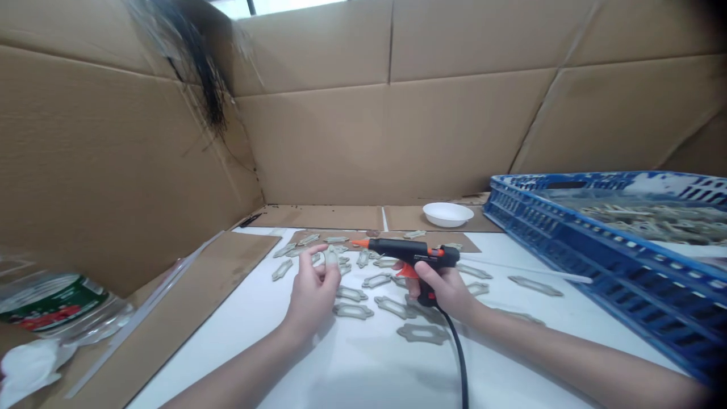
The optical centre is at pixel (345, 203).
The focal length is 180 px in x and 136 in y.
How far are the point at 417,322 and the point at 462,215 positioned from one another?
1.100 ft

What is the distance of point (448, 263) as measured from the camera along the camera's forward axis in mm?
204

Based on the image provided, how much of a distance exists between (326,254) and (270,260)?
7.74 inches

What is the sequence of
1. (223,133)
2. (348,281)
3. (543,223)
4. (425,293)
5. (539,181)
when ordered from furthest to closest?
(539,181) → (223,133) → (543,223) → (348,281) → (425,293)

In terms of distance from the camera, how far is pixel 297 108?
1.618 feet

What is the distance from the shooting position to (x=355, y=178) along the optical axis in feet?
1.935

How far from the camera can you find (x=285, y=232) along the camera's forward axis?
0.495m

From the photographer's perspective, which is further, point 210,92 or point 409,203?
point 409,203

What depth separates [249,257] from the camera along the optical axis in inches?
15.78

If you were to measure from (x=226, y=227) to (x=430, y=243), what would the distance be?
56.8cm

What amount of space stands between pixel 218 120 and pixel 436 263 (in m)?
0.584

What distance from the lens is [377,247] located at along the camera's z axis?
0.225 m

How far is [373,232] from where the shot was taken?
47.2 cm

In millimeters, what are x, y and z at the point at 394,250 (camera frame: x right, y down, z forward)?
(60, 76, 220)

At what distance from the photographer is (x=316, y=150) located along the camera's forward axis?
0.558 meters

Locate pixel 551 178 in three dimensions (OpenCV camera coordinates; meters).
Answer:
(0.572, -0.095, 0.495)

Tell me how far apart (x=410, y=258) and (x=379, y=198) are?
1.367 feet

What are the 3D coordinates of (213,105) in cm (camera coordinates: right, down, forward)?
(-29.3, -29.3, 40.0)

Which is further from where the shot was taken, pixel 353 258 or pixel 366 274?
pixel 353 258

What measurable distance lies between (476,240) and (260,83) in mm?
749

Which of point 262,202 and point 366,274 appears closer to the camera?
point 366,274

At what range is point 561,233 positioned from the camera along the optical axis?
314 mm

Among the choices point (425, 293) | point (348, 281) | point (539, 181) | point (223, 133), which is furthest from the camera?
point (539, 181)
